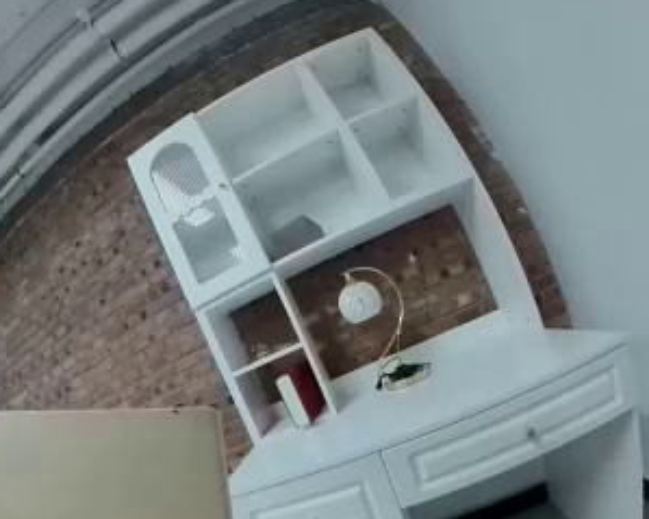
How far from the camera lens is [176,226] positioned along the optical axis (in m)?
1.10

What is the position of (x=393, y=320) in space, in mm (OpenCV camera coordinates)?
(277, 228, 1303)

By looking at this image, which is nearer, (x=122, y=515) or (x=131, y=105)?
(x=122, y=515)

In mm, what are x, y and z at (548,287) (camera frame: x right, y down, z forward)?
(930, 62, 1320)

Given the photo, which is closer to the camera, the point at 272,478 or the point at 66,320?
the point at 272,478

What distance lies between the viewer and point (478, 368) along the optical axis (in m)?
0.85

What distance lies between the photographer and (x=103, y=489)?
0.11 meters

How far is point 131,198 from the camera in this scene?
1491 mm

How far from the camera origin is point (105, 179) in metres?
1.53

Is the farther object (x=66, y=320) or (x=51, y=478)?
(x=66, y=320)

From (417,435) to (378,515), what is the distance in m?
0.20

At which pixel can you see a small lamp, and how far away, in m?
[363,302], 1.027 m

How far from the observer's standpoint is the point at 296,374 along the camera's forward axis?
98.7 cm

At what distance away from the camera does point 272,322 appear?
4.345 feet

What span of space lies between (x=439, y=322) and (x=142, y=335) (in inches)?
51.50

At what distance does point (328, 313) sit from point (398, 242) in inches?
15.52

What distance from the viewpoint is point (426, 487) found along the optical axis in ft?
1.89

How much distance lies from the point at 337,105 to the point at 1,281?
6.990 feet
